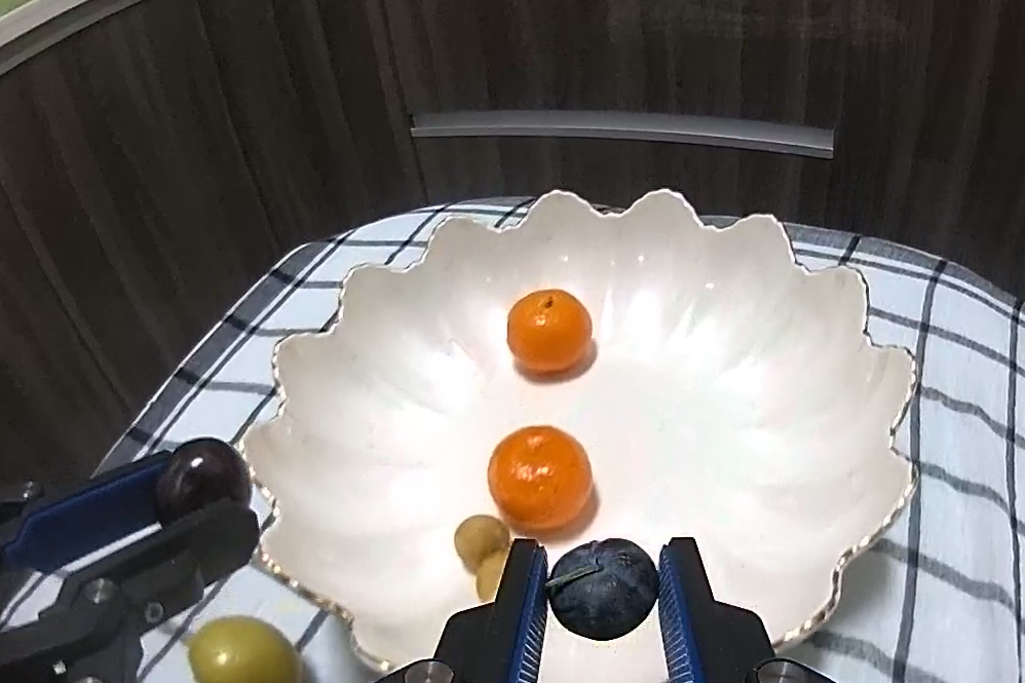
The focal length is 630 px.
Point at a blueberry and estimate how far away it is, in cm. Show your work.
Location: (606, 594)
Edge pixels: (588, 542), (619, 636)
Apparent size = √((619 − 588)² + (636 − 542)²) = 99 px
Physical size ≈ 1.9 cm
Distance = focal length × physical size ÷ apparent size = 630 × 1.9 ÷ 99 = 12.1 cm
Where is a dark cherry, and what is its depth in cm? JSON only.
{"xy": [201, 473], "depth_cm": 13.2}
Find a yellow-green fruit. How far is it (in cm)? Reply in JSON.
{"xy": [241, 658], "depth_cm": 19.2}
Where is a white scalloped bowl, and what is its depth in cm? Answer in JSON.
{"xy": [737, 408], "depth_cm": 30.9}
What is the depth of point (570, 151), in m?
0.800
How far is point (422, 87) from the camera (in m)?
0.789
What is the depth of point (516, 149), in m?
0.822
